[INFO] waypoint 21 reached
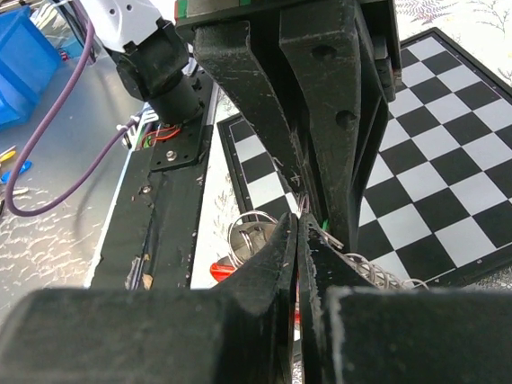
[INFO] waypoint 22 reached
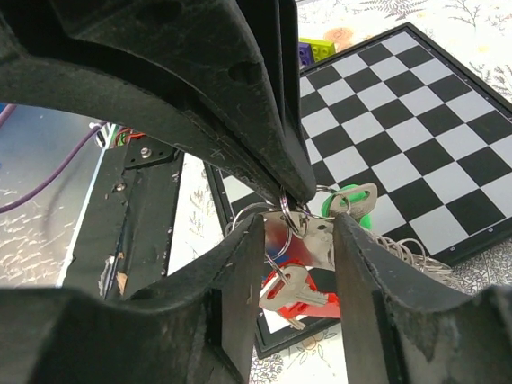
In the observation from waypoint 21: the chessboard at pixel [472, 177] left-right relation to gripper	right
